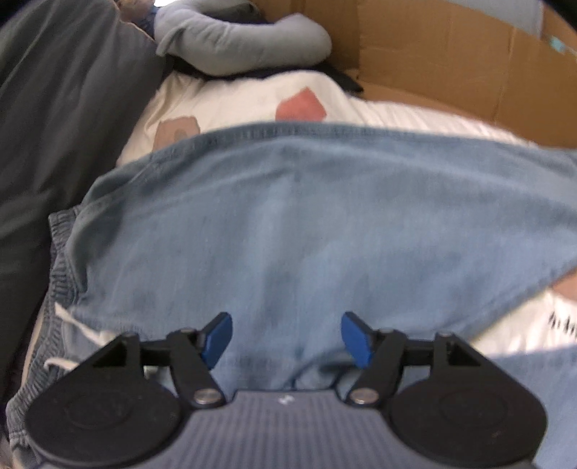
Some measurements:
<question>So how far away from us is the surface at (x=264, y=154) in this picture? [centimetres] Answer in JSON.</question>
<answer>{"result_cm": 27.4}</answer>
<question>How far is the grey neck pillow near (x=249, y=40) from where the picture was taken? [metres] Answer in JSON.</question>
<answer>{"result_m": 0.280}</answer>
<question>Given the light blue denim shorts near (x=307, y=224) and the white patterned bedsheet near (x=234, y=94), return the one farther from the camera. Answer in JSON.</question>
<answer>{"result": "white patterned bedsheet"}</answer>
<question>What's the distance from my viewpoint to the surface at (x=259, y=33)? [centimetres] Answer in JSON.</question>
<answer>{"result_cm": 28.2}</answer>
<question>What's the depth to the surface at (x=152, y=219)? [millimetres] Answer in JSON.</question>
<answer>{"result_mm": 253}</answer>
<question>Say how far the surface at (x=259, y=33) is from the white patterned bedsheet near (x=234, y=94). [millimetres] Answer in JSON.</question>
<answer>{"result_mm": 100}</answer>
